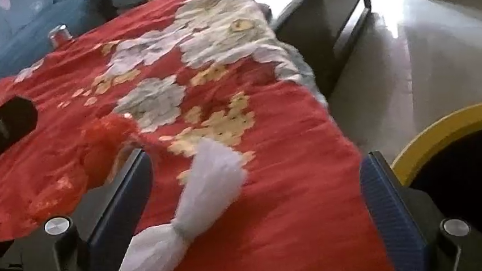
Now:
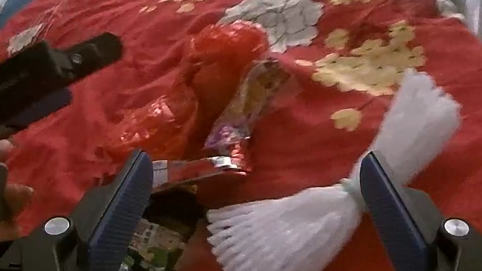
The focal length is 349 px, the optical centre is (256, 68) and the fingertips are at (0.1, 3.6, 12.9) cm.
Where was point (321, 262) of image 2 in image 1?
out of view
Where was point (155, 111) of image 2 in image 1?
[60, 186]
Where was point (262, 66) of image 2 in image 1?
[129, 145]
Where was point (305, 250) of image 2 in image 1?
[142, 268]
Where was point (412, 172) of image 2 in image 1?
[216, 212]
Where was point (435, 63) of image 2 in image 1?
[260, 123]
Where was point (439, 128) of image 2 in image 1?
[217, 180]
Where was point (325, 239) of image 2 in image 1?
[156, 260]
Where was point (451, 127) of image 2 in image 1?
[230, 178]
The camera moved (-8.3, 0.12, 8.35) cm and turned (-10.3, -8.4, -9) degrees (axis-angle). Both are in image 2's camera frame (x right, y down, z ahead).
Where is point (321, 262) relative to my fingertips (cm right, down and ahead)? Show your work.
Same point in image 1: out of view, so can't triangulate
Depth by eye ≈ 14.0 cm
Right of the camera ≈ 3.0 cm
Down from the camera ≈ 8.9 cm
Offset = (right, down, depth) − fingertips = (3.0, 8.9, 14.0) − (0.1, 3.6, 12.9) = (2.9, 5.3, 1.1) cm
Would the fingertips close on that exact spot? no
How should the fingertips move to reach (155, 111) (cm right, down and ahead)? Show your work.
Same point in image 1: (60, 186)
Lens distortion: too large to triangulate
Depth by eye ≈ 23.1 cm
Right of the camera ≈ -6.9 cm
Down from the camera ≈ 3.0 cm
Offset = (right, down, depth) − fingertips = (-6.9, 3.0, 23.1) − (0.1, 3.6, 12.9) = (-7.0, -0.6, 10.2) cm
Would the fingertips close on that exact spot? no
